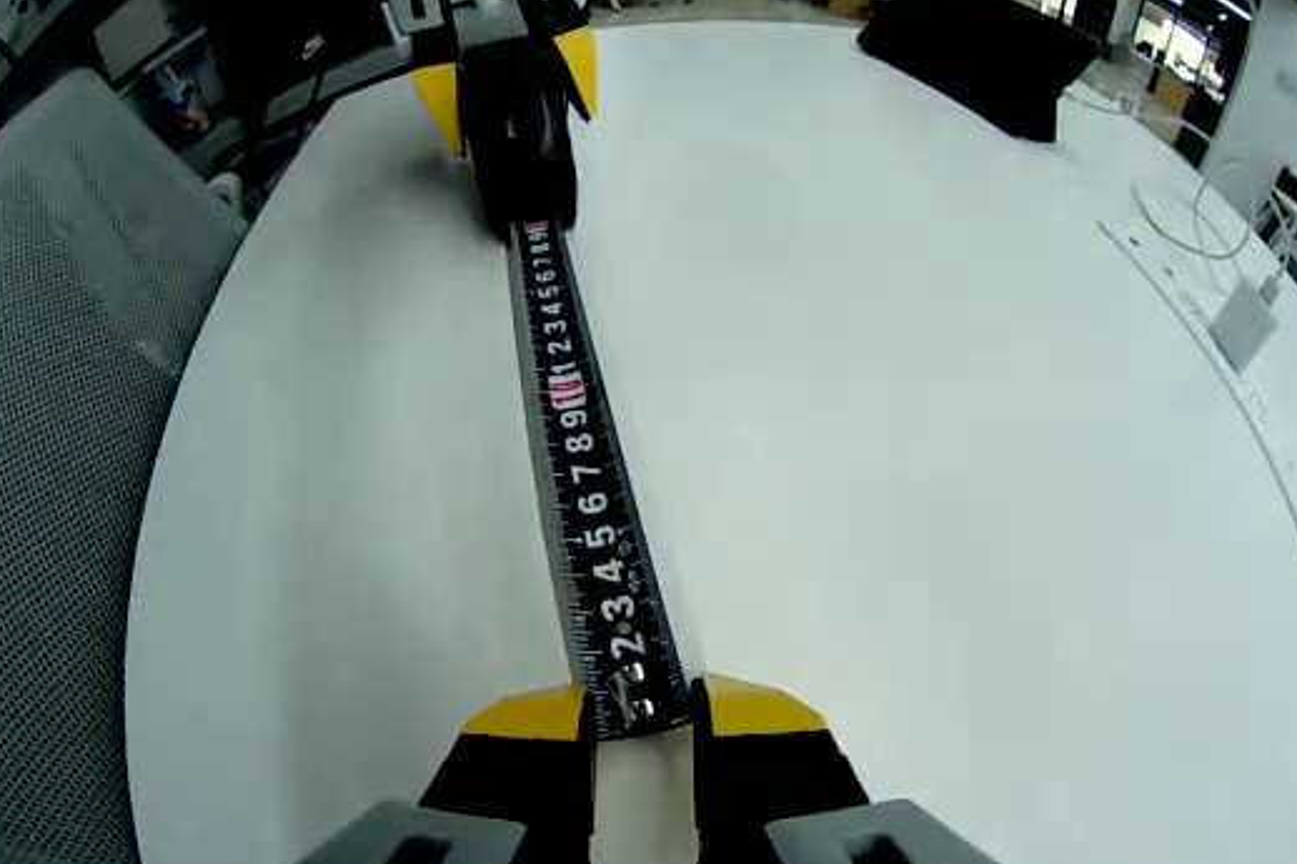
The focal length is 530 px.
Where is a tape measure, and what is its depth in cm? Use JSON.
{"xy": [622, 644], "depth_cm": 12.5}
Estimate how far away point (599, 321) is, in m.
0.20
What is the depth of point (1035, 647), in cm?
11.6
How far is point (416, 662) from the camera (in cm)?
13.0
